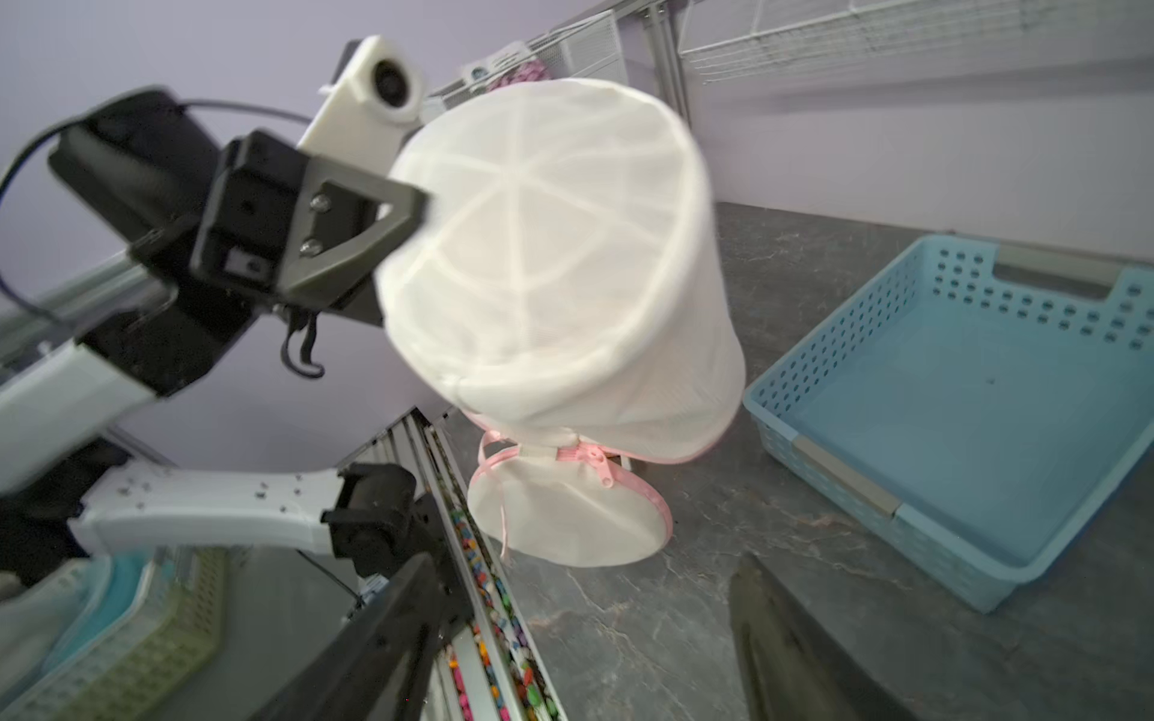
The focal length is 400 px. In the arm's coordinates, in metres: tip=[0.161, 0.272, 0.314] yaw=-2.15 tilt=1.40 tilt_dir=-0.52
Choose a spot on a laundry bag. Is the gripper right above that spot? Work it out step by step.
Laundry bag: at (550, 294)
Where the gripper would land: below the image
Offset right in the image ≈ 0.001 m
Offset up in the image ≈ 0.069 m
Image right, in the arm's axes = (cos(yaw), sin(yaw)) = (cos(-2.15), sin(-2.15)) = (-0.547, -0.837)
Image up, in the arm's axes = (-sin(yaw), cos(yaw)) = (0.837, -0.547)
Move = offset right × image right + offset up × image up = 0.001 × (-0.547, -0.837) + 0.069 × (0.837, -0.547) = (0.057, -0.039) m
Goal = tip + move = (0.161, 0.272) + (0.057, -0.039) = (0.218, 0.233) m
Distance to move = √(0.057² + (-0.039)²) = 0.069 m
Lined up (within 0.02 m)? 0.069 ≥ 0.02, so no
